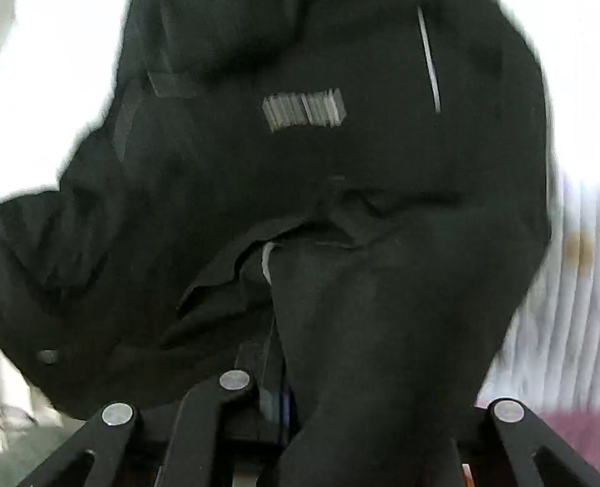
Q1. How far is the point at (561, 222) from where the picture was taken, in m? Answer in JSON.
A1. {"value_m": 0.196}

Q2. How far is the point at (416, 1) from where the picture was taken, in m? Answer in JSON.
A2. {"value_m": 0.222}

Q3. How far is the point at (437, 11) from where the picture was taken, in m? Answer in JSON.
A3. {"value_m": 0.216}

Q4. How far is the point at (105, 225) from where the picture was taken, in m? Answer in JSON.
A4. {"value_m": 0.388}

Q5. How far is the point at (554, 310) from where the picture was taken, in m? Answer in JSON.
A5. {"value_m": 0.200}

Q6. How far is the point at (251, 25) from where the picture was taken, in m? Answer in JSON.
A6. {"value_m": 0.276}

